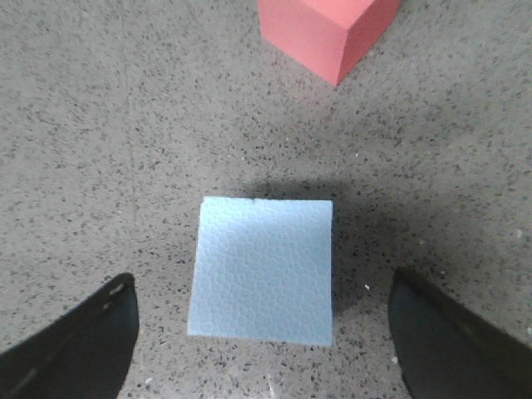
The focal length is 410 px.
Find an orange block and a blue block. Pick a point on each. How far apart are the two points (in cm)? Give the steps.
Orange block: at (327, 35), depth ≈ 21.9 cm
Blue block: at (261, 287), depth ≈ 17.4 cm
Difference across the image ≈ 12.9 cm
Depth difference = 21.9 − 17.4 = 4.5 cm
Total distance = √(difference across the image² + depth difference²) = √(12.9² + 4.5²) = 13.7 cm
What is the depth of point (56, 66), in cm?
27.6
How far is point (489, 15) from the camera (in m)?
0.266
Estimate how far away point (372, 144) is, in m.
0.249
